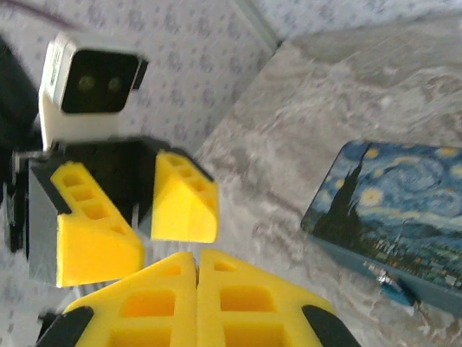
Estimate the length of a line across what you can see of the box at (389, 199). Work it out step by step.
True size: about 14.6 cm
Edge pixels: (383, 290), (393, 143)
Apparent size = sqrt((393 - 383)^2 + (290 - 143)^2) = 147 px
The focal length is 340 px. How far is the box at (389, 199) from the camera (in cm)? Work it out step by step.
Distance from the camera = focal length * true size / apparent size = 340 * 14.6 / 147 = 33.8 cm
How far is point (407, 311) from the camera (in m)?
0.316
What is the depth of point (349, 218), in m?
0.333
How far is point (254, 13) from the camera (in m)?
0.843
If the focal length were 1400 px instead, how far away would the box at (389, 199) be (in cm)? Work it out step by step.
Distance from the camera = focal length * true size / apparent size = 1400 * 14.6 / 147 = 139.0 cm
